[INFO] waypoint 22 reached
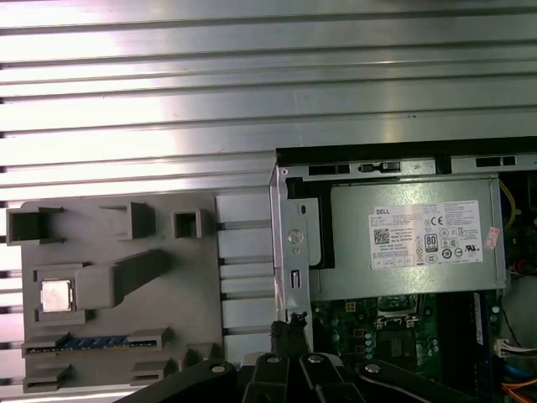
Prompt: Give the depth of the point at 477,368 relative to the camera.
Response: 352 millimeters.

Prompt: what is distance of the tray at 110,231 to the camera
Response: 373 millimeters.

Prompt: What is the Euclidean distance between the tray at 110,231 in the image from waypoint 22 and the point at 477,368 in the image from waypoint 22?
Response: 428 millimeters.

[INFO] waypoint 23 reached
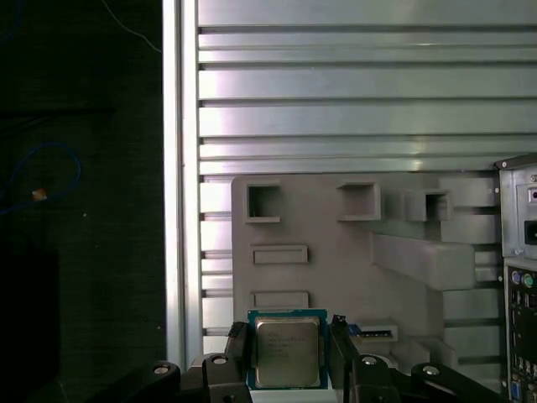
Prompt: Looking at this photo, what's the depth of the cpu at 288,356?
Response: 151 millimeters.

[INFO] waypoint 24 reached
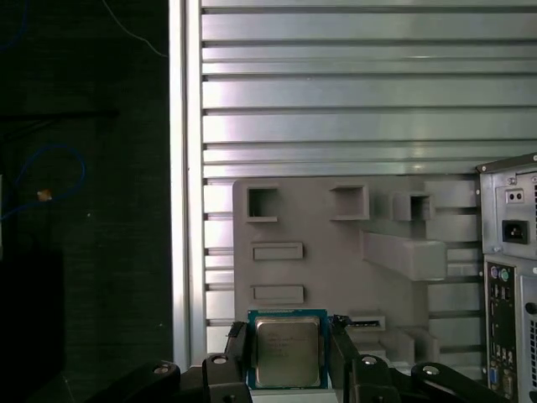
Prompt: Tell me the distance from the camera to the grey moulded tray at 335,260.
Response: 373 millimeters.

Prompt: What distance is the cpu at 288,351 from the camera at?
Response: 153 millimeters.

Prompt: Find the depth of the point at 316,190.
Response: 375 millimeters.

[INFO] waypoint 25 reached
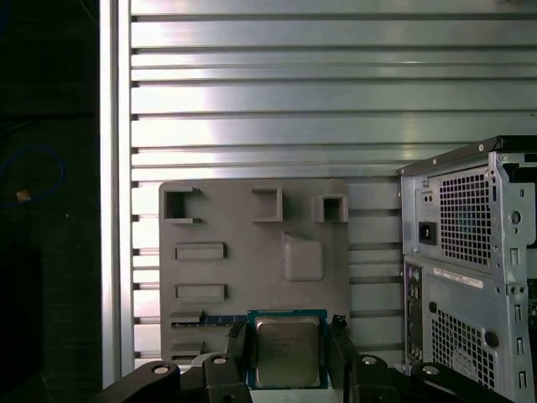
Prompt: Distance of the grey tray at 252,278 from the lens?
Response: 384 millimeters.

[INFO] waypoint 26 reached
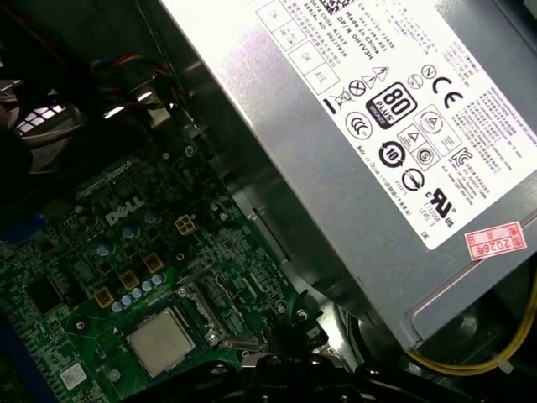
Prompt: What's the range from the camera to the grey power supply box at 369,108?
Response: 86 millimeters.

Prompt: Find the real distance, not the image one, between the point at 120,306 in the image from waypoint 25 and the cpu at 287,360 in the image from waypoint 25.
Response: 310 millimeters.

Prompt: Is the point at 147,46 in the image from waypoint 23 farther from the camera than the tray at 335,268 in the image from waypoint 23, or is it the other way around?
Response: The point at 147,46 in the image from waypoint 23.

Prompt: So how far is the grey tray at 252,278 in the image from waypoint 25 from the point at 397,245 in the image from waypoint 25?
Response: 177 millimeters.

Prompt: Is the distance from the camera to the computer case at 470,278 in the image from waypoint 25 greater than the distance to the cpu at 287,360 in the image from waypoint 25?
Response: Yep.

